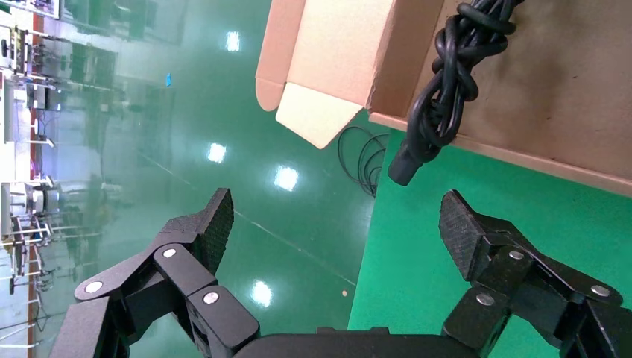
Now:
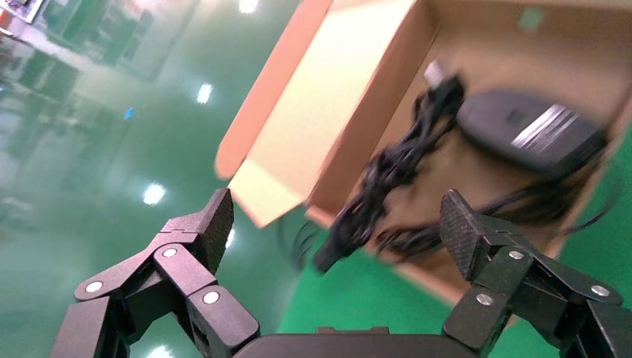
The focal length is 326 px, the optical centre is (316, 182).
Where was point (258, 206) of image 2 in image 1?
[312, 129]
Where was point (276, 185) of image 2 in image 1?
[325, 101]
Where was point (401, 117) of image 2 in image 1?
out of view
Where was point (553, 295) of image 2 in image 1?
on the gripper
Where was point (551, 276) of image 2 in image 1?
on the gripper
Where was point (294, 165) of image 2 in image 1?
[340, 72]
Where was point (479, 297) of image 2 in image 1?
on the gripper
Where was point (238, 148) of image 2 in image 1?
[275, 74]
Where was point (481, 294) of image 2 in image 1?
on the gripper
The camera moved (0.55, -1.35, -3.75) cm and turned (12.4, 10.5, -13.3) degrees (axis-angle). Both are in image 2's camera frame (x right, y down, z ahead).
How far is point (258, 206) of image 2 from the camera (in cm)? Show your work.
In image 1: (312, 129)
Lens distortion: small
Without the rotation = (312, 129) rotated by (-12.4, -10.5, 13.3) degrees = (256, 193)
Shift in y = 193 - 206 = -13 px
Pixels from centre = 193 - 182 = 11 px
Depth = (focal length * move down - pixels from centre * move ahead) / shift = (326 * (-1.35) - 11 * (-3.75)) / (-13) = (-440.1 - (-41.25)) / (-13) = -398.85 / (-13) = 30.7 cm
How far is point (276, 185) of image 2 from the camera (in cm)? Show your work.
In image 1: (325, 101)
Lens distortion: small
Without the rotation = (325, 101) rotated by (-12.4, -10.5, 13.3) degrees = (276, 170)
Shift in y = 170 - 185 = -15 px
Pixels from centre = 170 - 182 = -12 px
Depth = (focal length * move down - pixels from centre * move ahead) / shift = (326 * (-1.35) - (-12) * (-3.75)) / (-15) = (-440.1 - 45) / (-15) = -485.1 / (-15) = 32.3 cm
